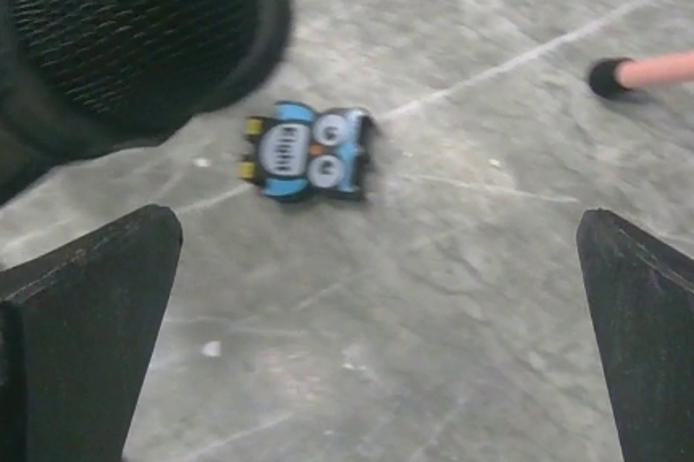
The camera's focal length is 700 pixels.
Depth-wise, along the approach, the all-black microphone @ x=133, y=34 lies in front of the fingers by 2.3 cm.
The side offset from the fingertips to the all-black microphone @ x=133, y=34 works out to 4.7 cm to the left.
